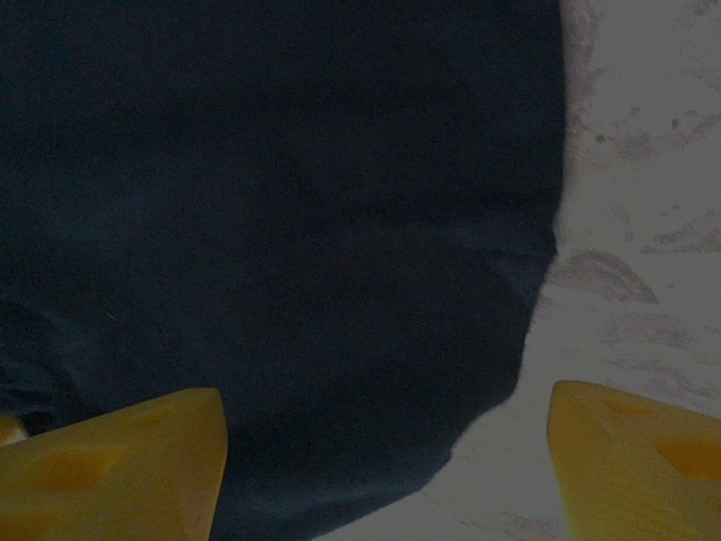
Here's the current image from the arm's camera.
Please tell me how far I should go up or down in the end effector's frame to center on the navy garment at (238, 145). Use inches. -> 0.7 inches up
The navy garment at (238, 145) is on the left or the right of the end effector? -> Left
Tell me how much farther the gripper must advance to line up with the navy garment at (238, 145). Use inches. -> 3.4 inches
